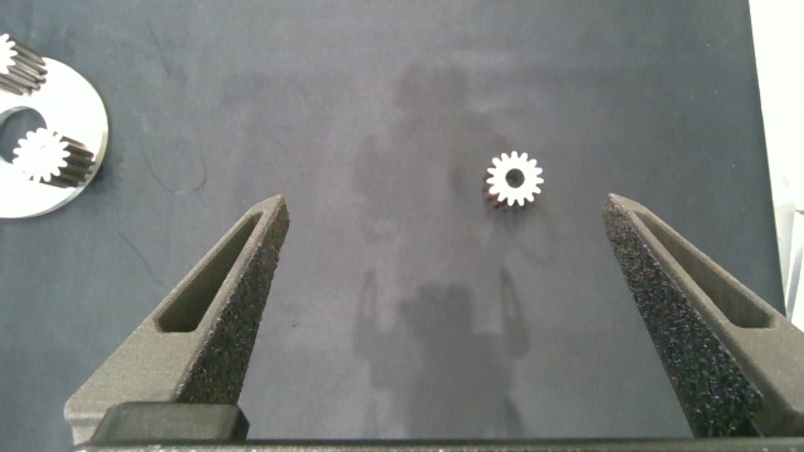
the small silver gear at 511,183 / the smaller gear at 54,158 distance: 13.6in
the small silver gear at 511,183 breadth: 1.5in
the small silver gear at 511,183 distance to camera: 12.4in
